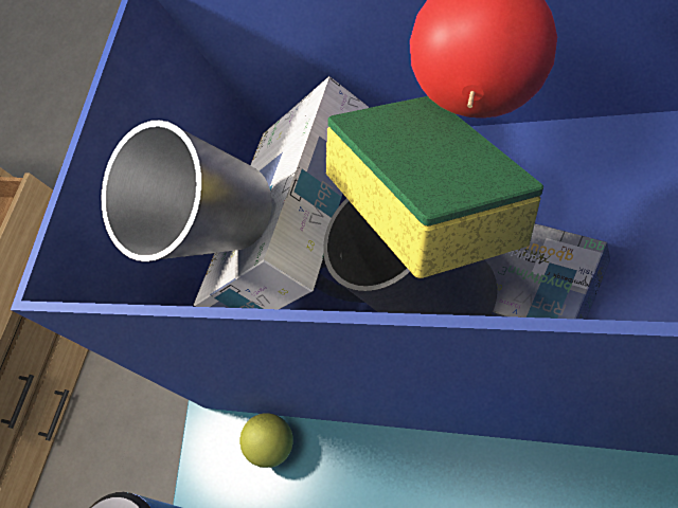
what depth is the box located at 292,211 at
(Unit: inches)
Approx. 19.4 inches
What is the distance between the camera and the ball located at 266,440? (Unit: inches)
Approx. 21.7 inches
closer to camera: the spot at 603,318 or the sponge located at 431,184?
The sponge located at 431,184
what is distance of the cup located at 166,196 to the camera
(Unit: inches)
Approx. 19.4 inches
